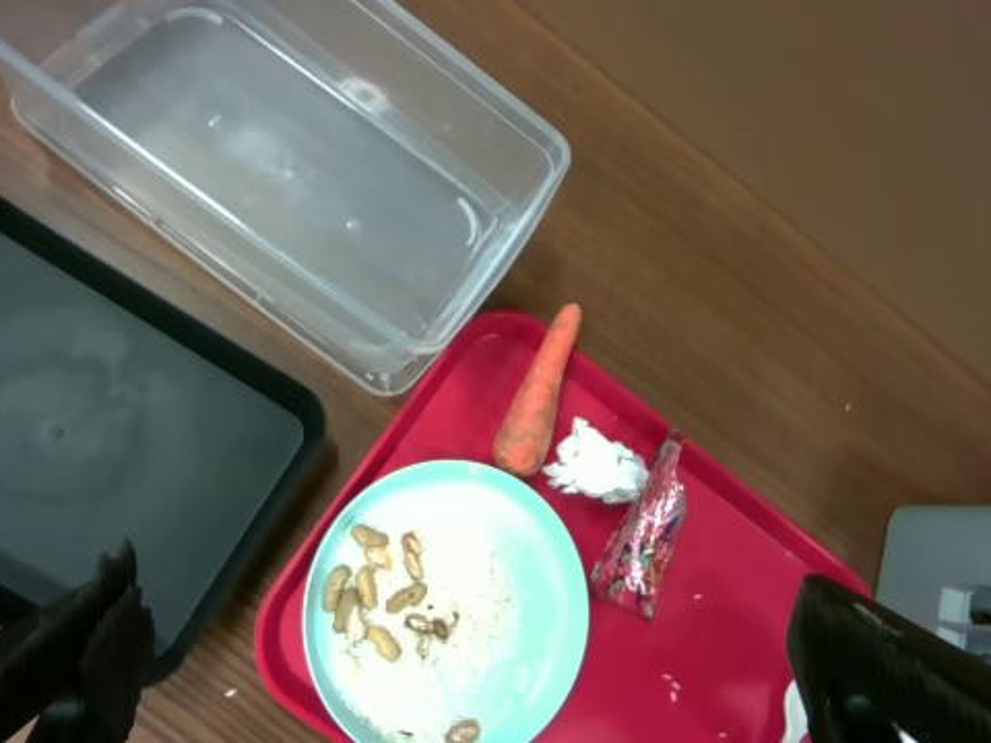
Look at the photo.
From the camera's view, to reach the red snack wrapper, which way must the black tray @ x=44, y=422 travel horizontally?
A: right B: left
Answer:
A
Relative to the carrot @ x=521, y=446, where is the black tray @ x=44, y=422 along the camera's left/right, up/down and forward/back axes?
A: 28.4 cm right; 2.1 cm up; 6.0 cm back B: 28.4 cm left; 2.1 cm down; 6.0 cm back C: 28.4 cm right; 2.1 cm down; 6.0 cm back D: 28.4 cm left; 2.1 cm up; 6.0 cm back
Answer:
D
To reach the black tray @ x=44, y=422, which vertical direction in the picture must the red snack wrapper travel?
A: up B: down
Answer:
A
